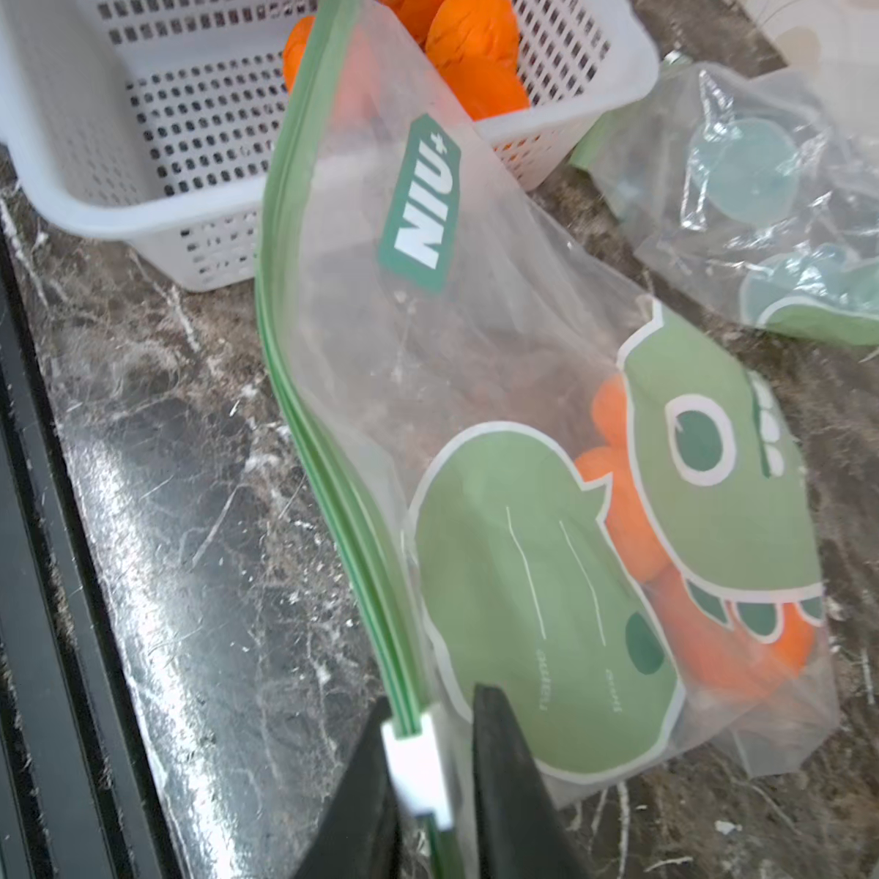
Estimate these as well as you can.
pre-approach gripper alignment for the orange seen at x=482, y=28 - Right by 2.6 cm / up by 17.1 cm
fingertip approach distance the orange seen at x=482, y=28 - 35.2 cm
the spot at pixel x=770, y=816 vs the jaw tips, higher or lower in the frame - Lower
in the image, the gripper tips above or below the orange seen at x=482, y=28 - Below
